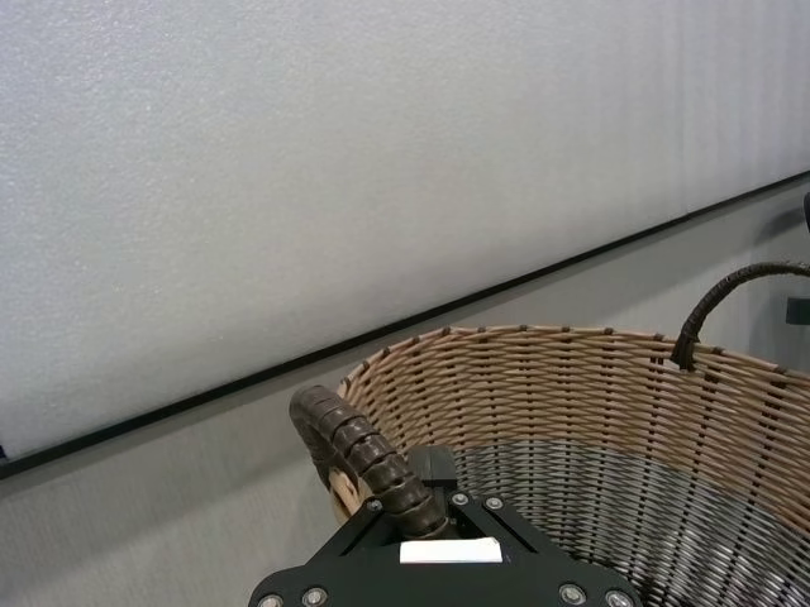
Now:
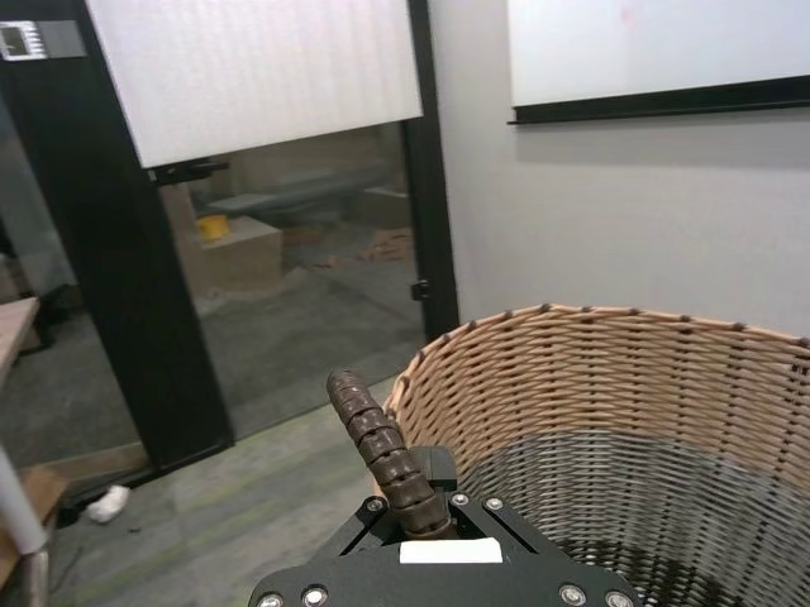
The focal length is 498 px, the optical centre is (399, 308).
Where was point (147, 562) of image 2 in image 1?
out of view
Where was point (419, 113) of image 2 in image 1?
hidden
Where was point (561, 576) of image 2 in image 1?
on the gripper
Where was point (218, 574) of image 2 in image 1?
out of view
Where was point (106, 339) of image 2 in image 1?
out of view
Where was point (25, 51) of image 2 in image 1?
out of view
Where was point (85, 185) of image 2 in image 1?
out of view
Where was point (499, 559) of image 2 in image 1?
on the gripper
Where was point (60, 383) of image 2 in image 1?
out of view
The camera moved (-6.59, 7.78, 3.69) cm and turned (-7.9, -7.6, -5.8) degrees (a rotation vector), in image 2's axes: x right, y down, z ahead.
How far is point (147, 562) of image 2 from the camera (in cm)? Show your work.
Same point in image 1: out of view, so can't triangulate
Estimated depth ~ 135.7 cm
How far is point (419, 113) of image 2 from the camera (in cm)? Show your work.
Same point in image 1: hidden, so can't triangulate
Estimated depth ~ 184.2 cm
